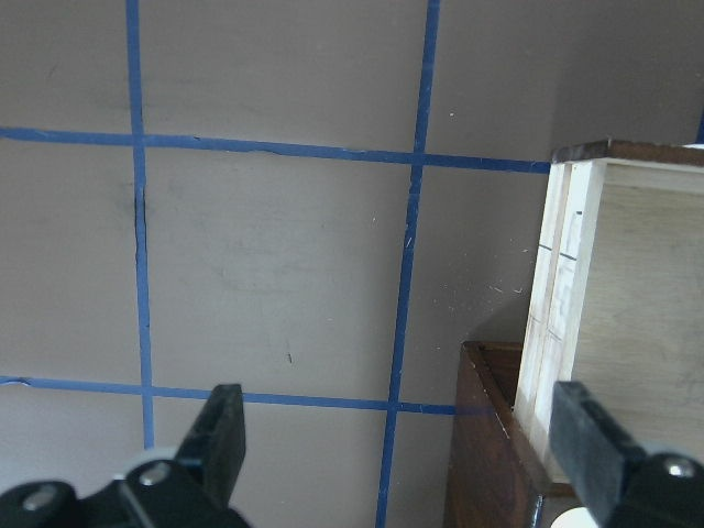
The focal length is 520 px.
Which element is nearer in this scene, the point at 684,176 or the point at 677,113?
the point at 684,176

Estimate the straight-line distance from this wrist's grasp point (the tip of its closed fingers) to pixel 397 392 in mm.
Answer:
345

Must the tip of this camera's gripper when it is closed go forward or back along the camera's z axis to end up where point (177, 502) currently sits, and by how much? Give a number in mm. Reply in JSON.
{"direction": "back", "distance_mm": 71}

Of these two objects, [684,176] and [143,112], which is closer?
[684,176]

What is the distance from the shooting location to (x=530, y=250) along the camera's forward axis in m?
0.457

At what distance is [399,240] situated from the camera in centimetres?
45.5

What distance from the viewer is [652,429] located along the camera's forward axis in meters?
0.353

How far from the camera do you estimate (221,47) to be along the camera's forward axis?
415mm

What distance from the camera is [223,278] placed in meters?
0.464

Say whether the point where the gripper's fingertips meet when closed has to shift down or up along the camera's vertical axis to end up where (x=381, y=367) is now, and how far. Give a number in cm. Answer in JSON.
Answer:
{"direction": "down", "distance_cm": 6.1}

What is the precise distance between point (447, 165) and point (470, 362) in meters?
0.170

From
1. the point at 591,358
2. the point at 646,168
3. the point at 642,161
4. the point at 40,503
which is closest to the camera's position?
the point at 40,503

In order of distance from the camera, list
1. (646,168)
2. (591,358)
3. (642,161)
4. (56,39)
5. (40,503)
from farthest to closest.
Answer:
(56,39) > (591,358) > (646,168) > (642,161) > (40,503)

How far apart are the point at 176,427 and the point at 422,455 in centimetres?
24.4

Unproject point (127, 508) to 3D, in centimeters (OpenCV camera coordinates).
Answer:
(-4.1, 4.3, 8.9)

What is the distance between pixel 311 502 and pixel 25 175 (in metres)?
0.408

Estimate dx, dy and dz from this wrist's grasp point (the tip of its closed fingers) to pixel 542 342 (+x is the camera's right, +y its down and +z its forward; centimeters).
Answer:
(10.6, 1.3, 17.3)

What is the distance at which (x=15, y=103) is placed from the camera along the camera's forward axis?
42.6 centimetres

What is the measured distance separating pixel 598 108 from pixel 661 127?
0.056 meters

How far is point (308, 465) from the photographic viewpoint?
0.514m

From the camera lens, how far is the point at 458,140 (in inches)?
17.06

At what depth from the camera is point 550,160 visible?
43.7 centimetres

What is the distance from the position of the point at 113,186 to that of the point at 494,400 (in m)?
0.359

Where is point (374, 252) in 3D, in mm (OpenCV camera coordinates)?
(12, -9, 458)

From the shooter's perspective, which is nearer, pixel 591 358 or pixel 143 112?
pixel 591 358

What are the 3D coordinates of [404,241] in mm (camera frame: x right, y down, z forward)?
(39, -19, 455)

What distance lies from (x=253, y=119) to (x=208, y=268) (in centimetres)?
13.8
